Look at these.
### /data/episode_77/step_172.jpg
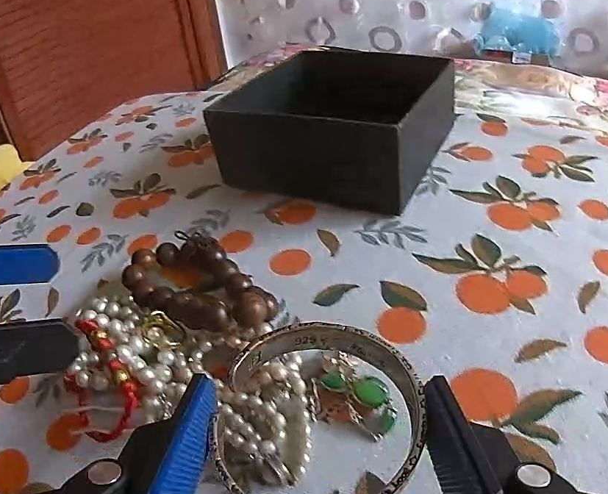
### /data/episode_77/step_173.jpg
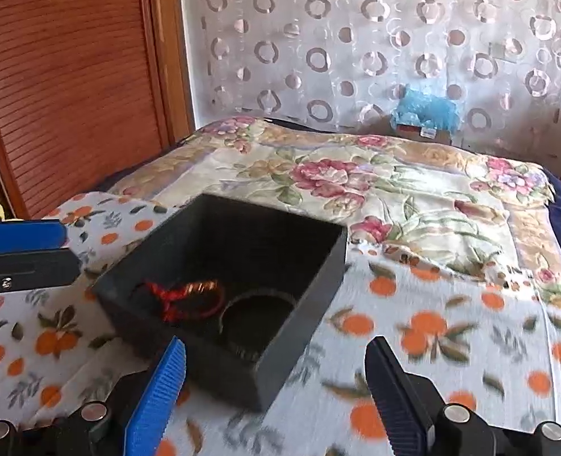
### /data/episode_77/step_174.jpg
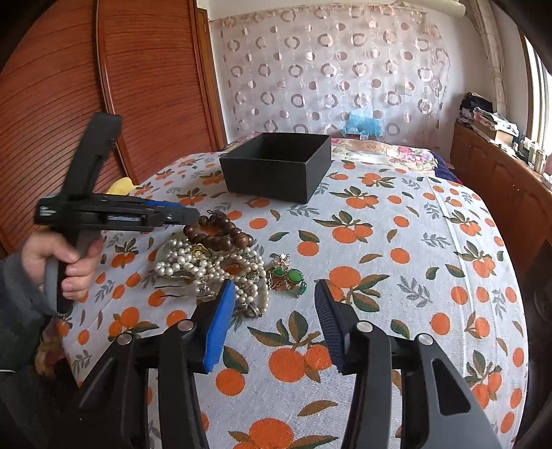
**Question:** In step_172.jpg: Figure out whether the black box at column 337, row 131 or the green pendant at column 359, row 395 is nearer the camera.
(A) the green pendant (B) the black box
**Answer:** (A)

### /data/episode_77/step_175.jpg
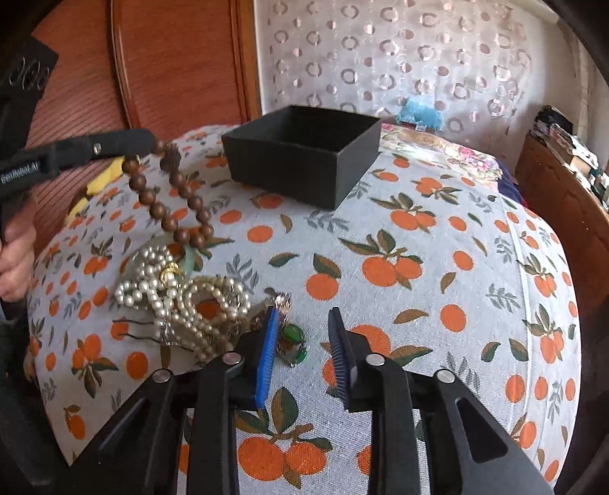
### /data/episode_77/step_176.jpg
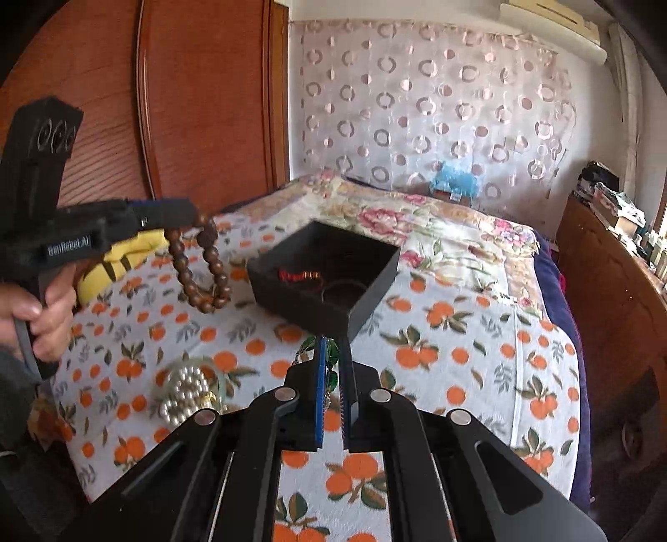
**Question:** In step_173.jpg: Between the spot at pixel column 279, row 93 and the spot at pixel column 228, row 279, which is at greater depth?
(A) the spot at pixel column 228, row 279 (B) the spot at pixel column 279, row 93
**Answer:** (B)

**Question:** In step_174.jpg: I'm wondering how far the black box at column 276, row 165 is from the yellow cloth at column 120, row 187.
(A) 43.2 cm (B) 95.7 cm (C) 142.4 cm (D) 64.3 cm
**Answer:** (D)

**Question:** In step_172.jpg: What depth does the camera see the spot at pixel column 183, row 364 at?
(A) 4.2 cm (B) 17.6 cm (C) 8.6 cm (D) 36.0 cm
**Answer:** (B)

